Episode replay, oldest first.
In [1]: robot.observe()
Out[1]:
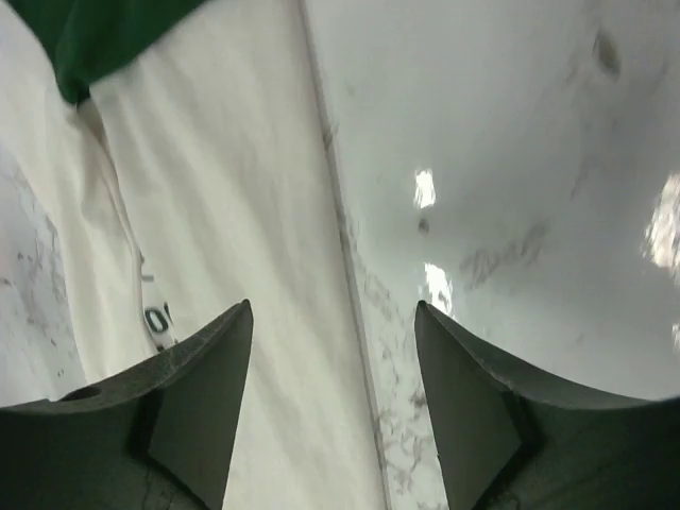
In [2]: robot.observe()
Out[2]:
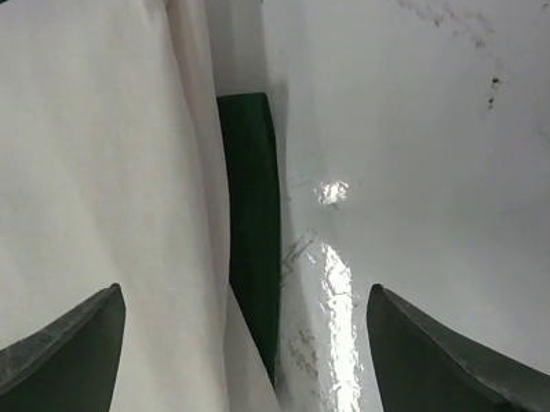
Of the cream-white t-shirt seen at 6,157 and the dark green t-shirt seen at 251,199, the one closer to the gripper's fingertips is the dark green t-shirt.
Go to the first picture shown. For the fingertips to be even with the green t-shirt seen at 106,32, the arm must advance 13.9 cm.
